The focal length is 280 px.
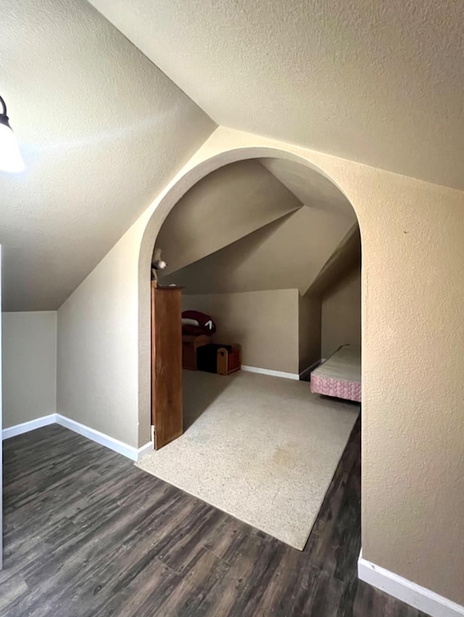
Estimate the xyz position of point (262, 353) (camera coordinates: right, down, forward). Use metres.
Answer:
(0.53, 0.77, 4.84)

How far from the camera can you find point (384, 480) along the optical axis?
1.29 meters

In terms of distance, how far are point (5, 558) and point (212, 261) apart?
3.58 metres

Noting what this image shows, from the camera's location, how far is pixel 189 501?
73.7 inches

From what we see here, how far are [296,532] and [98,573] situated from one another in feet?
3.41

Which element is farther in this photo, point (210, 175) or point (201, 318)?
point (201, 318)

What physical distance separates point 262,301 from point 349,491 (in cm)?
317

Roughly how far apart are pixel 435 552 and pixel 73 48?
249 centimetres

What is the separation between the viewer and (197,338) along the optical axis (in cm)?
478

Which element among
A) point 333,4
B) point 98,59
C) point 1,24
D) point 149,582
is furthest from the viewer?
point 149,582

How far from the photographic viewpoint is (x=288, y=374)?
14.9 ft

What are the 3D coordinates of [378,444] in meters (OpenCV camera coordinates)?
(0.66, 0.62, 1.29)

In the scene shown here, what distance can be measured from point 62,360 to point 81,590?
2.01m

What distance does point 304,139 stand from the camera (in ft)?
4.10

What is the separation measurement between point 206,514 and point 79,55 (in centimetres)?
240

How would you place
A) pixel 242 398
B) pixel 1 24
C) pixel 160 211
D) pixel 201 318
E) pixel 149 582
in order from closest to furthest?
pixel 1 24, pixel 149 582, pixel 160 211, pixel 242 398, pixel 201 318

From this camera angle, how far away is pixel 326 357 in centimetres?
550

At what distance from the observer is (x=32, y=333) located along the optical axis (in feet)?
9.03

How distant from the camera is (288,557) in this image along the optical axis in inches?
58.7

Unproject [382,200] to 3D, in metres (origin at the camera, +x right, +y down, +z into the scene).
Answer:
(0.67, -0.48, 1.22)

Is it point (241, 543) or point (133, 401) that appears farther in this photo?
point (133, 401)

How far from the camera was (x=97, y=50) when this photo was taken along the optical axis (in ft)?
3.38

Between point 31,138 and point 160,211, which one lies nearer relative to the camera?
point 31,138
